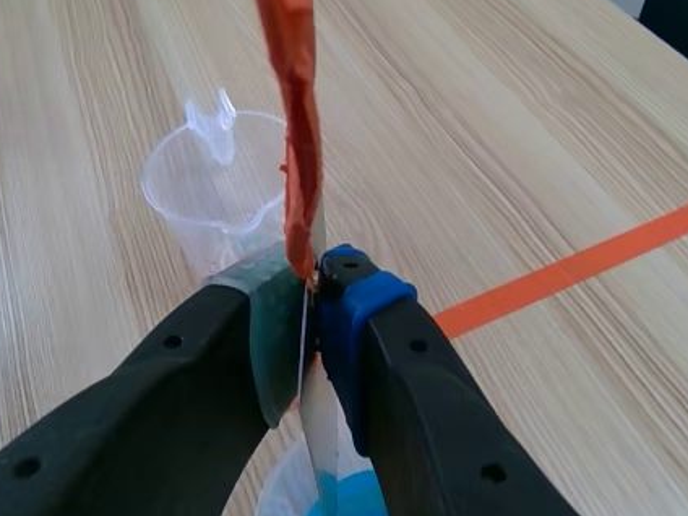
[request] I want to know how far pixel (404, 2) is from the camera. Round it.
[reply] 60 cm
[request] I want to know how far pixel (156, 223) is from the camera. Round it.
[reply] 46 cm
[request] I want to know how far pixel (176, 60) is from the camera. Round it.
[reply] 58 cm
[request] I want to know how far pixel (132, 135) is from the camera. Round it.
[reply] 52 cm
